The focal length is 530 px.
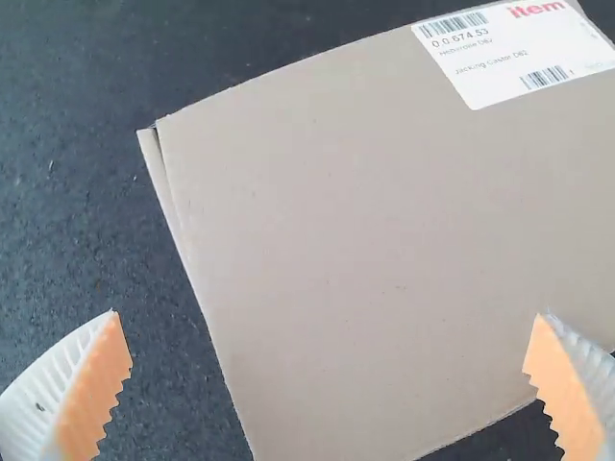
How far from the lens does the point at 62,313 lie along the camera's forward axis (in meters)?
0.24

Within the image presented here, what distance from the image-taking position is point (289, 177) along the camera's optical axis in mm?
160

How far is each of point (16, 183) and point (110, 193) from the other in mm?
67

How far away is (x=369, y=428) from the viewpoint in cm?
14.9

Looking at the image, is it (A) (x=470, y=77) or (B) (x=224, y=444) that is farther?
(B) (x=224, y=444)

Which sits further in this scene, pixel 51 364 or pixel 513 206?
pixel 513 206

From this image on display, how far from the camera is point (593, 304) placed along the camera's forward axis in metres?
0.15

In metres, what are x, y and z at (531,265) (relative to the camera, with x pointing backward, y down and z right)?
(-0.158, 0.008, 0.064)

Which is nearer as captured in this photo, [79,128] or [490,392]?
[490,392]

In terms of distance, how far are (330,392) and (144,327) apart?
5.10 inches

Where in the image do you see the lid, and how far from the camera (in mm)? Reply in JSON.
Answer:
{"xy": [365, 249], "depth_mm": 158}

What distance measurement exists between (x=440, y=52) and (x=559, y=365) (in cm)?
11.1

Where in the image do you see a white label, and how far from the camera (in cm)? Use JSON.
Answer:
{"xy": [510, 48], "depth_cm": 16.9}

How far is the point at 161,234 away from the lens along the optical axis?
24.9 centimetres

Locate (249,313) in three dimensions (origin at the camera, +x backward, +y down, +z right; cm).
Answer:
(-15.5, 2.2, -2.4)

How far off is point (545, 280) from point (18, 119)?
0.29 metres

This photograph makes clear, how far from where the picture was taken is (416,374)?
152 millimetres

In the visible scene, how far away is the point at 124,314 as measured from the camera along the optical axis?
0.799 ft

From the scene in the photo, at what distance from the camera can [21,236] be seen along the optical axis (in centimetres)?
24.8
